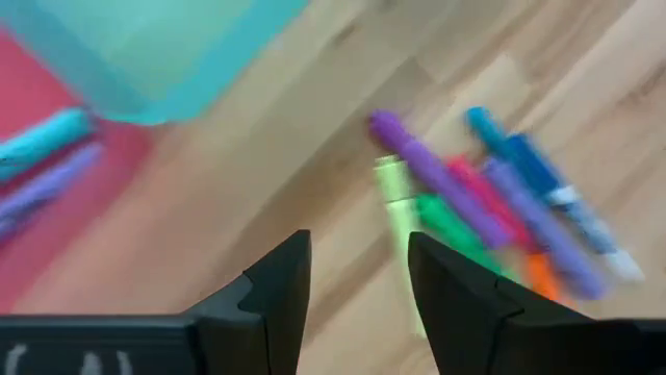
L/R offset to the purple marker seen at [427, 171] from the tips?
48 millimeters to the right
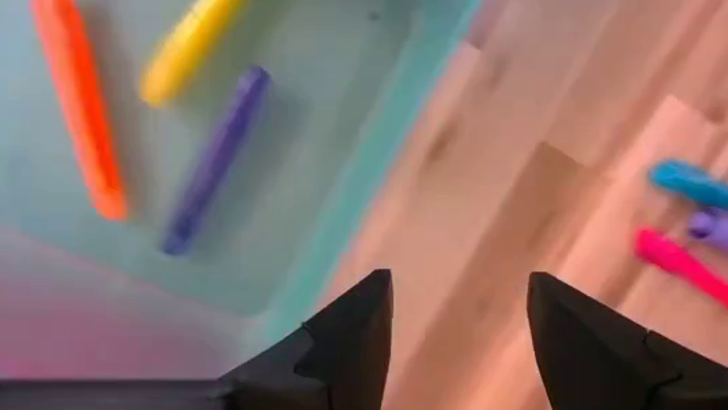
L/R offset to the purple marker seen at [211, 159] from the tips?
98 millimeters to the left
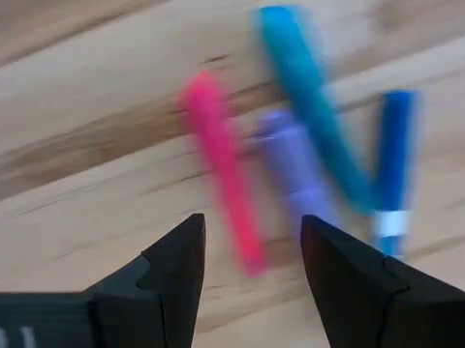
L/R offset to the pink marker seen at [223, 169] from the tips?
13 millimeters to the left
